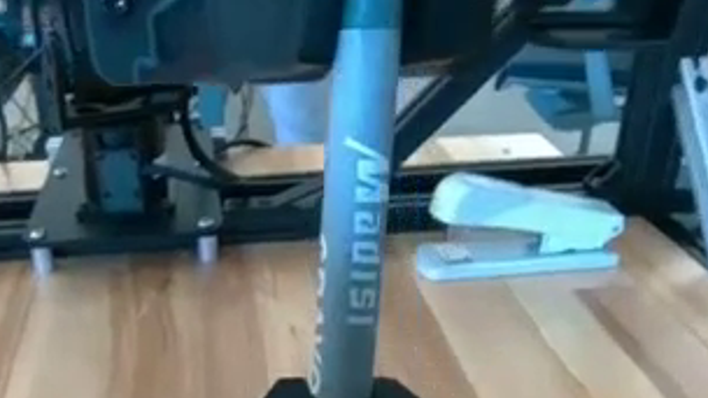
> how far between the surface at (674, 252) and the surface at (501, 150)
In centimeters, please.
It's about 19.2 centimeters.
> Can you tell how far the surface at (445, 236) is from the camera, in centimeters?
About 52.8 centimeters.
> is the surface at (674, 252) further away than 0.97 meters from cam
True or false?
false
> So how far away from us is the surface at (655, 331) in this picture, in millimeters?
428 millimeters.
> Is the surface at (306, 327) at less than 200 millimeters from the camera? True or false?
false
